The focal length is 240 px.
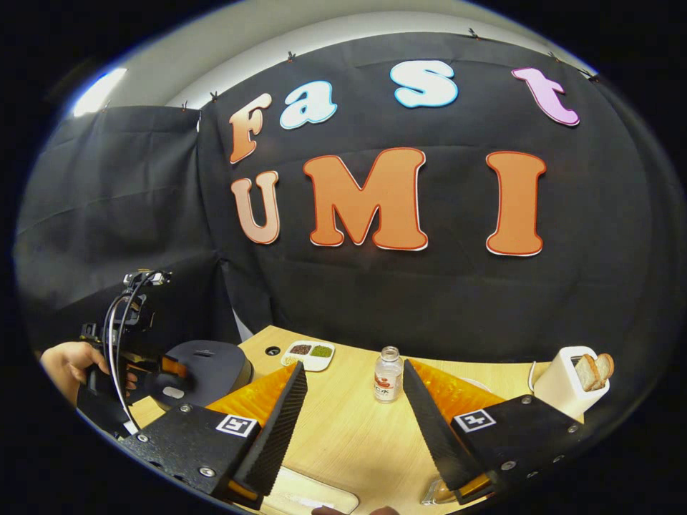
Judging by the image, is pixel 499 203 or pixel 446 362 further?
pixel 446 362

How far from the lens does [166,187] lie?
0.747 metres

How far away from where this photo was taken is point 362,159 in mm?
583

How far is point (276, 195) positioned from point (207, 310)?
79.8 cm

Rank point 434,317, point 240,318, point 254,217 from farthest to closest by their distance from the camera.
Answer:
point 240,318, point 254,217, point 434,317

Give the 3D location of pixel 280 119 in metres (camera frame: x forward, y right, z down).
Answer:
(0.655, -0.231, -0.564)

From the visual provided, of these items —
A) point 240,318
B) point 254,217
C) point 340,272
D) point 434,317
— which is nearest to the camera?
point 434,317

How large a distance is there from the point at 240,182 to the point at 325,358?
0.803 meters

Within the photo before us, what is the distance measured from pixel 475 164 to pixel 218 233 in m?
1.052

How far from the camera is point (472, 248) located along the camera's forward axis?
1.715 ft

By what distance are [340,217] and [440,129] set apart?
0.409 m

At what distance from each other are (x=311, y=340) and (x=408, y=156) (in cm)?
74.7

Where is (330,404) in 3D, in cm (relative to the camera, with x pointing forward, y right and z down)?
(46.9, -3.7, 42.5)

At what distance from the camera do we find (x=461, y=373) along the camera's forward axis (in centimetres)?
51.6

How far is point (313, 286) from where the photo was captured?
0.786 meters

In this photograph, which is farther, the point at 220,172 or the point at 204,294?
the point at 204,294

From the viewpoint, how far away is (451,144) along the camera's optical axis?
471mm

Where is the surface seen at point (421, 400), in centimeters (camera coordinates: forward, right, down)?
(9.7, 4.2, 8.9)

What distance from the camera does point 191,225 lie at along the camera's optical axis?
36.08 inches

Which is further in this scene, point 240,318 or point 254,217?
point 240,318

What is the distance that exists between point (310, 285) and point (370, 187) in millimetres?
427

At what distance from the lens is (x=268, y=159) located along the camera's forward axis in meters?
0.721

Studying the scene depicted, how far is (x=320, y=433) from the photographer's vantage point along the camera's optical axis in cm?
36.8
